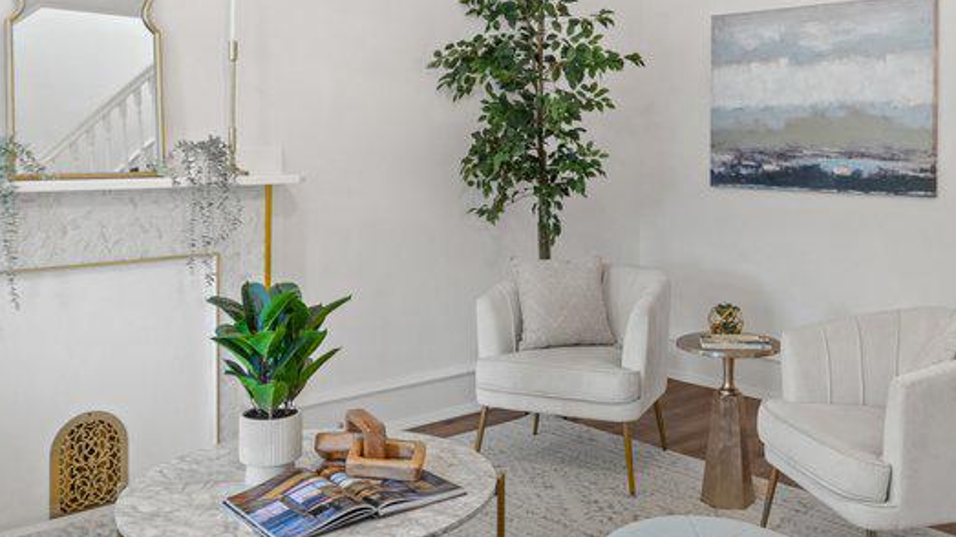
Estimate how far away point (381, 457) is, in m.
2.443
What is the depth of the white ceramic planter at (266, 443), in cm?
250.8
